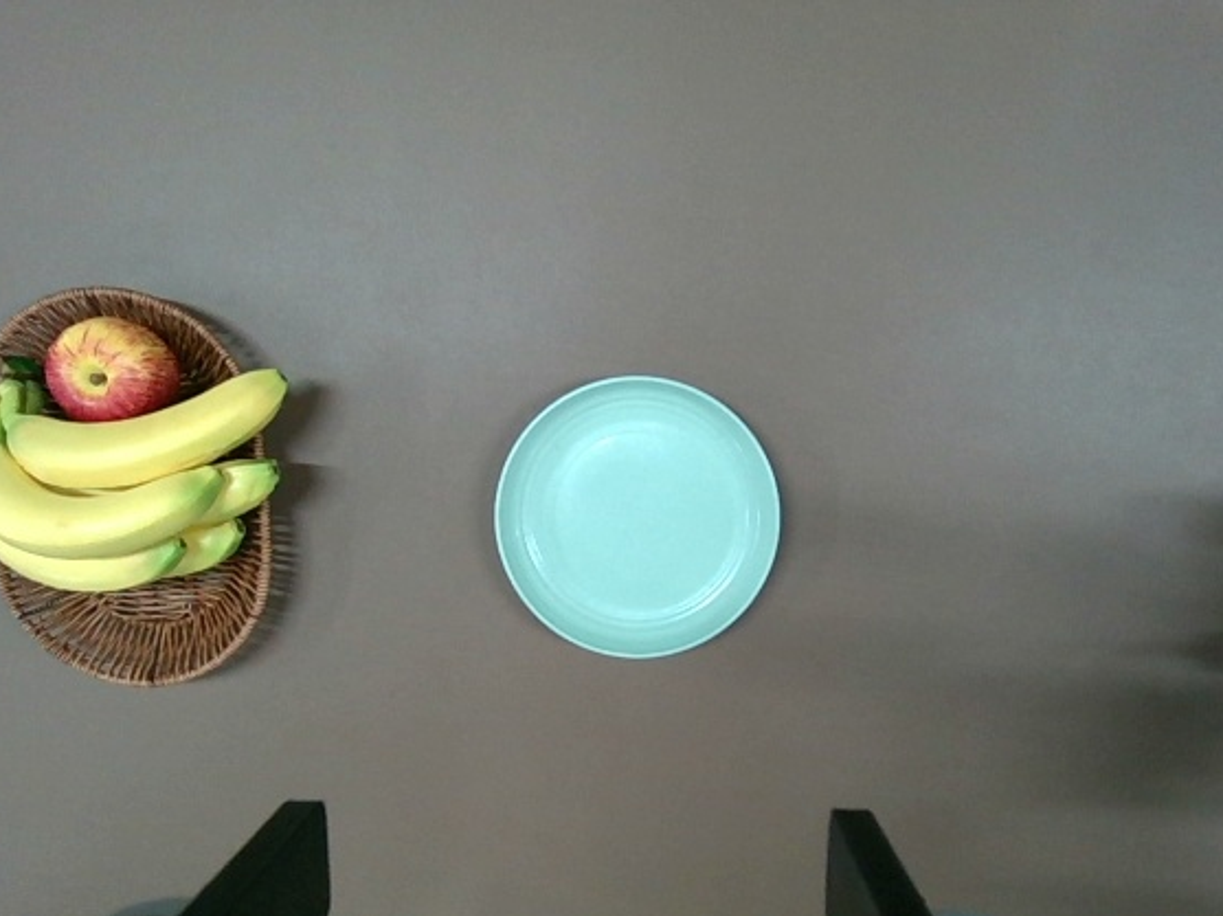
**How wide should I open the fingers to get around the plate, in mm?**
around 200 millimeters

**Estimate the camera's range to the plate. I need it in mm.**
around 612 millimeters

